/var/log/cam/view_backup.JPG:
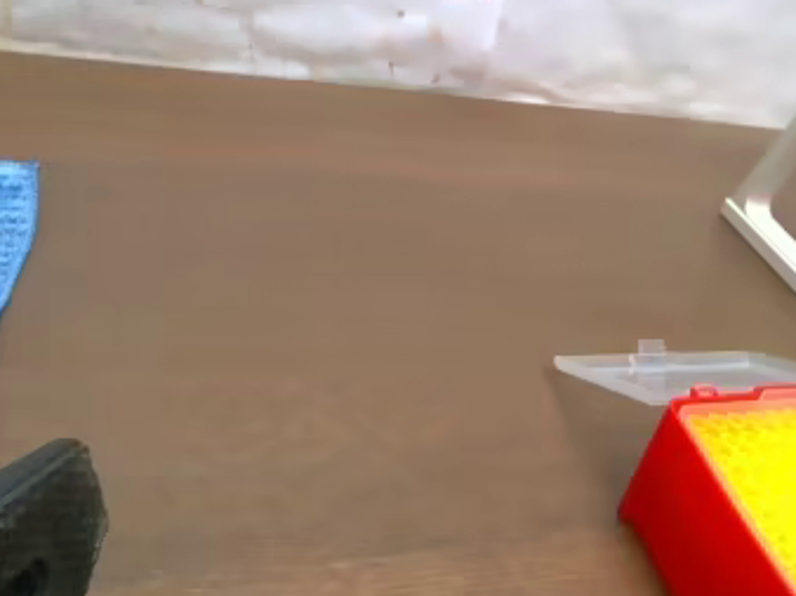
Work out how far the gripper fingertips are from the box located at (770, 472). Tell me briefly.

The box located at (770, 472) is 8.6 in away.

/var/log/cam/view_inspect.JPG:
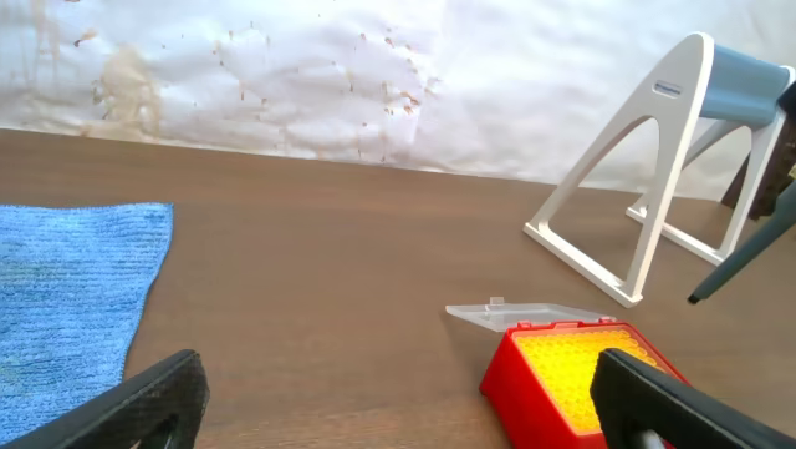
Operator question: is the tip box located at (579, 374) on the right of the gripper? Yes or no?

yes

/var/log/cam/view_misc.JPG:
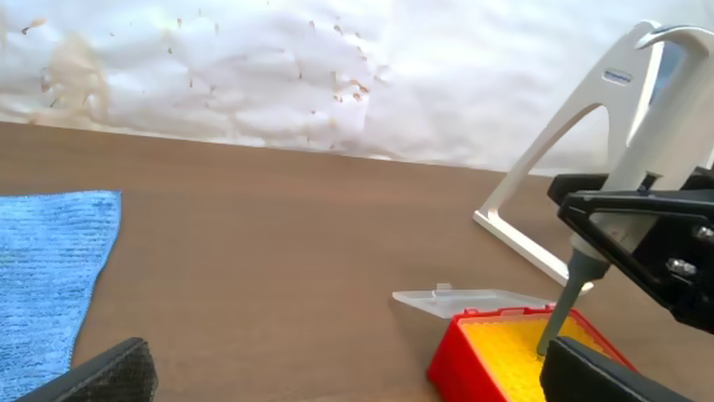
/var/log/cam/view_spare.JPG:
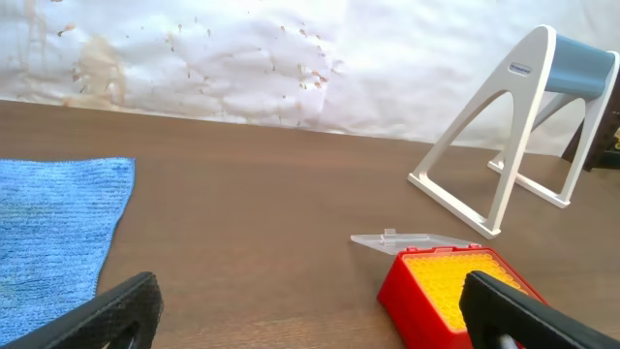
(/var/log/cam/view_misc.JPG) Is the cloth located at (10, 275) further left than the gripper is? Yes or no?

yes

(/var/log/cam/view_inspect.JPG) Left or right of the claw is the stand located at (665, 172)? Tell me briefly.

Right, no doubt.

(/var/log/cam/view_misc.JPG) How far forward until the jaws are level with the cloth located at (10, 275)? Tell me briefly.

Close to 6.1 in.

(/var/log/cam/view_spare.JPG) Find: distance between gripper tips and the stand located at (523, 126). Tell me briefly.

16.9 in in a straight line.

